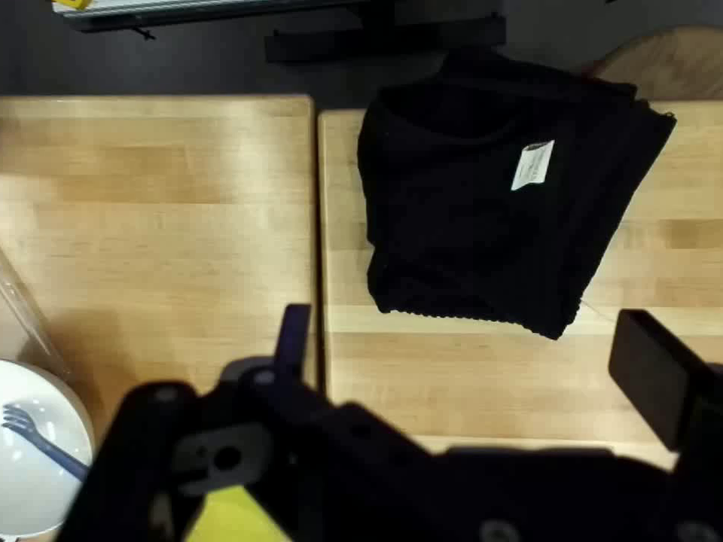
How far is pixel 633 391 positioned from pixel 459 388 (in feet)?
1.270

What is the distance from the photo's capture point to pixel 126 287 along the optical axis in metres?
0.538

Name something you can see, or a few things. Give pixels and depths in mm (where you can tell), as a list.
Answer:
- black cloth [485, 202]: 436 mm
- clear strip [0, 263]

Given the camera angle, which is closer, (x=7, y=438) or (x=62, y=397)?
(x=62, y=397)

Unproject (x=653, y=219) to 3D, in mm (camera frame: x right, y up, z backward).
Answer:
(255, 45, -482)

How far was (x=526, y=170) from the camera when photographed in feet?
1.382

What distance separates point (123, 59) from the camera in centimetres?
151.6

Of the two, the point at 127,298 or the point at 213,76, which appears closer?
the point at 127,298

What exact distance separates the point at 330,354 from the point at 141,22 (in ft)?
1.222

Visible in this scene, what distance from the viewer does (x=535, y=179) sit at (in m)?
0.431

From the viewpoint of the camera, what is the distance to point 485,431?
53.4 cm

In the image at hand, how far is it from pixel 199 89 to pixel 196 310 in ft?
3.739

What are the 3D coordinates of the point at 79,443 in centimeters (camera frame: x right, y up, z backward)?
(-27.2, -16.6, -53.4)

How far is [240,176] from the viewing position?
507 millimetres

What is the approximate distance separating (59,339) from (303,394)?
1.754 ft

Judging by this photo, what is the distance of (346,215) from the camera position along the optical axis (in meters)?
0.506

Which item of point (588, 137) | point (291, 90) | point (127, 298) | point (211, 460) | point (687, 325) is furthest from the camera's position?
point (291, 90)

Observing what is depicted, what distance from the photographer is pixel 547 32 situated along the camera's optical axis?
1.373 meters
